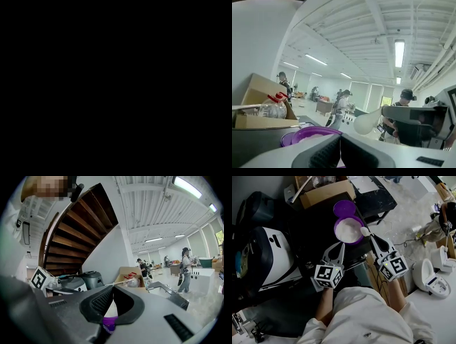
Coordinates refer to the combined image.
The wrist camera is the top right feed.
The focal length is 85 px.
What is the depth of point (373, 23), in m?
1.37
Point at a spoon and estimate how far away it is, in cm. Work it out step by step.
Position in the image: (366, 121)
Edge pixels: (354, 128), (379, 119)
Apparent size = √((379 - 354)² + (128 - 119)²) = 27 px
Physical size ≈ 6.2 cm
Depth = focal length · physical size / apparent size = 85 · 6.2 / 27 = 19.5 cm
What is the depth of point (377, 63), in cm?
313.8
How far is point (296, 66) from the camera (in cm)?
499.1
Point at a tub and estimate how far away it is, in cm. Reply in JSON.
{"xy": [307, 134], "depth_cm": 23.0}
